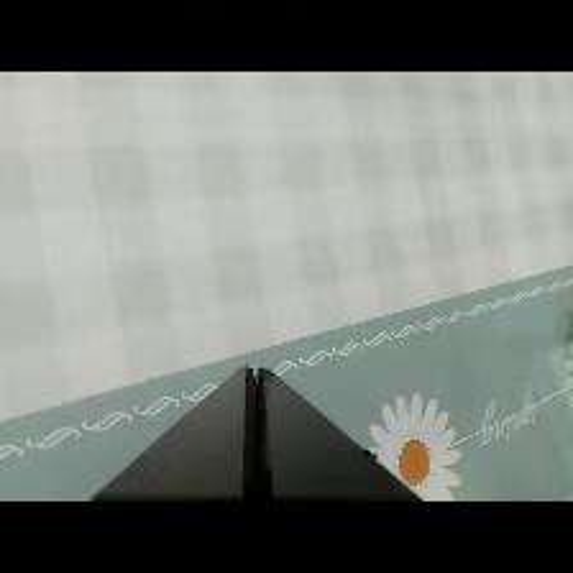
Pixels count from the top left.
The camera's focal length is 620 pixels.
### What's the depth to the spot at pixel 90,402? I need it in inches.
roughly 15.1 in

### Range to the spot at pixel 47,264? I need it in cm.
roughly 37.6 cm

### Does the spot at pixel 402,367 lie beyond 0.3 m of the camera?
yes

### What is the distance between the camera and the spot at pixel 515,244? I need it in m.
roughly 0.652 m

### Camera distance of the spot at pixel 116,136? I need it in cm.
roughly 40.8 cm

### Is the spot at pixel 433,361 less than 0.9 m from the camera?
yes

